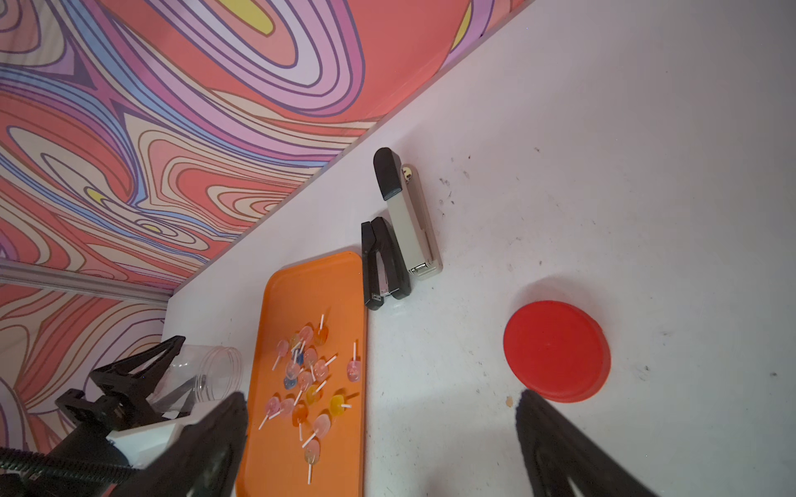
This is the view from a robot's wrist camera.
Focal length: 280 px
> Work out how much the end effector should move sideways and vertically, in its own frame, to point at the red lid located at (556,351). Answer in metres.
0.130 right, 0.072 down
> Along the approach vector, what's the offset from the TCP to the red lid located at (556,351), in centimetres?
9.5
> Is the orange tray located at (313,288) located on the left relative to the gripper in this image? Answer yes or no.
yes
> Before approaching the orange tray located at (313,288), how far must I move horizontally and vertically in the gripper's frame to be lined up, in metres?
0.113 left, 0.158 down
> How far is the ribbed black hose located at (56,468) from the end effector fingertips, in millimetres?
337
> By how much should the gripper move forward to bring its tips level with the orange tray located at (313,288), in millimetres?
297
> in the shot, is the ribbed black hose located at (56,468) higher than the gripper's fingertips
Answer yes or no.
no
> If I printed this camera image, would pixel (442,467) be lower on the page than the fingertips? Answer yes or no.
yes
